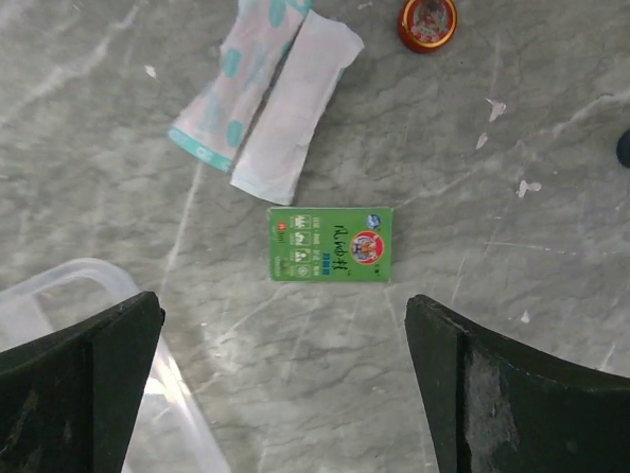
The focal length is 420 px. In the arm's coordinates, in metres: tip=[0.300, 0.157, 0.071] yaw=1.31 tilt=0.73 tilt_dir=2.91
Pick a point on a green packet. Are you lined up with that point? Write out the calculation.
Green packet: at (329, 243)
Where the gripper would land, going straight down: (294, 268)
Error right in the image ~ 0.017 m
Error up in the image ~ 0.013 m
Image right, in the arm's axes = (cos(yaw), sin(yaw)) = (cos(1.31), sin(1.31)) = (0.258, 0.966)
Image up, in the arm's axes = (-sin(yaw), cos(yaw)) = (-0.966, 0.258)
Move = error right * image right + error up * image up = 0.017 * (0.258, 0.966) + 0.013 * (-0.966, 0.258) = (-0.008, 0.020) m
Target = tip + move = (0.300, 0.157) + (-0.008, 0.020) = (0.292, 0.177) m
Length of the move = sqrt((-0.008)**2 + 0.020**2) = 0.022 m
Lined up (within 0.02 m)? 0.022 >= 0.02, so no
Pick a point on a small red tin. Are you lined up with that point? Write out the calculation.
Small red tin: at (427, 22)
Where the gripper would land, going straight down: (294, 268)
Error right in the image ~ 0.059 m
Error up in the image ~ 0.113 m
Image right, in the arm's axes = (cos(yaw), sin(yaw)) = (cos(1.31), sin(1.31)) = (0.258, 0.966)
Image up, in the arm's axes = (-sin(yaw), cos(yaw)) = (-0.966, 0.258)
Move = error right * image right + error up * image up = 0.059 * (0.258, 0.966) + 0.113 * (-0.966, 0.258) = (-0.094, 0.086) m
Target = tip + move = (0.300, 0.157) + (-0.094, 0.086) = (0.206, 0.243) m
Length of the move = sqrt((-0.094)**2 + 0.086**2) = 0.127 m
Lined up (within 0.02 m)? 0.127 >= 0.02, so no
